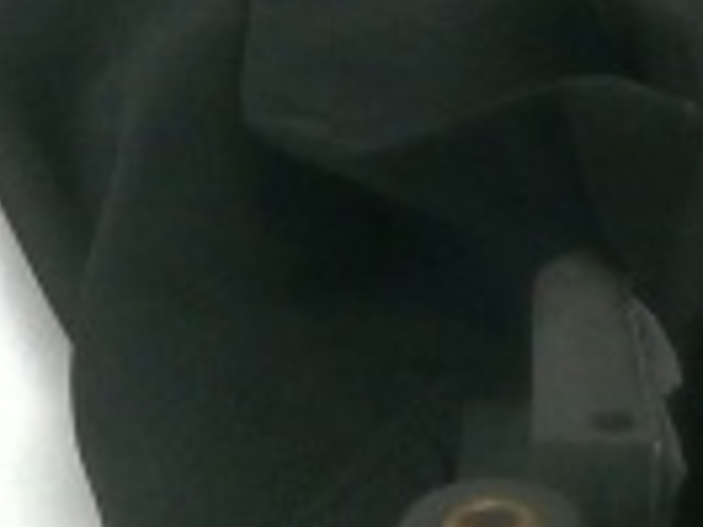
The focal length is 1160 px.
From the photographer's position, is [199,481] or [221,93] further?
[221,93]

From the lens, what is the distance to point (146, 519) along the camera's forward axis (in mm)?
147

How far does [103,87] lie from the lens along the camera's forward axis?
0.590 feet

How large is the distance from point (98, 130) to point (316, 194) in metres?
0.04

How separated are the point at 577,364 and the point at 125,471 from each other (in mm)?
78

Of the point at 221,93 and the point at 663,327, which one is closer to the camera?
the point at 663,327

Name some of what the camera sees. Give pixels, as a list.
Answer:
- cloth (327, 87)

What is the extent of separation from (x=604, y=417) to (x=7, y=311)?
0.11 m

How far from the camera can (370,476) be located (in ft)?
0.49

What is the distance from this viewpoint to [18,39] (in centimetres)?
18.2

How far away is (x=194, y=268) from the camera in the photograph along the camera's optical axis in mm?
161

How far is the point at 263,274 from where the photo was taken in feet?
0.54

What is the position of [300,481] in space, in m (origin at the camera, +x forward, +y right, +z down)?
(0.149, -0.006, 0.028)

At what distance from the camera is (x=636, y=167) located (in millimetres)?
113

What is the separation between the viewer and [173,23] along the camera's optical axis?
0.591 feet

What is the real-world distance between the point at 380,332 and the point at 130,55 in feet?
0.19

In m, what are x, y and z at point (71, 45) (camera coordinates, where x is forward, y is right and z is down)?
(0.183, -0.041, -0.033)
